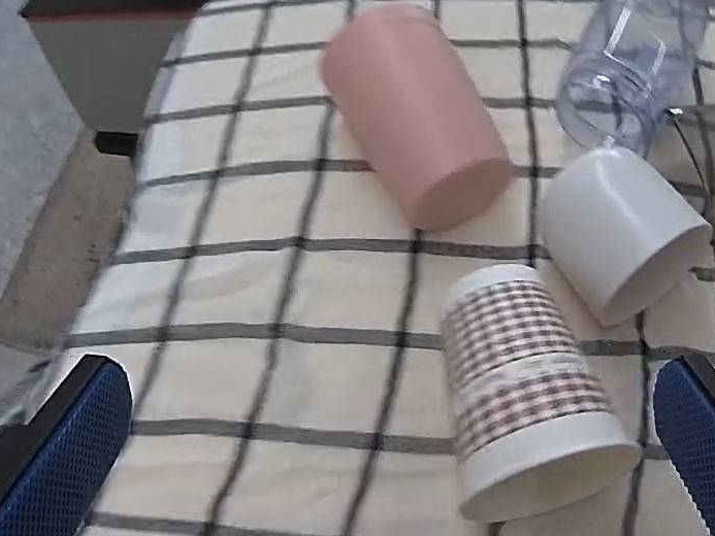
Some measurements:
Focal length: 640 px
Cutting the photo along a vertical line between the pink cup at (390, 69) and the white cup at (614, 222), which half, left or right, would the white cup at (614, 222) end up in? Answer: right
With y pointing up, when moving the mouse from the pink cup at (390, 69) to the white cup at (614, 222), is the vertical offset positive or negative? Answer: negative
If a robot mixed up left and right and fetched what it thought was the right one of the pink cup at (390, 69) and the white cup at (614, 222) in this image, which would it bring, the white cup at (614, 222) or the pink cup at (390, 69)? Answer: the pink cup
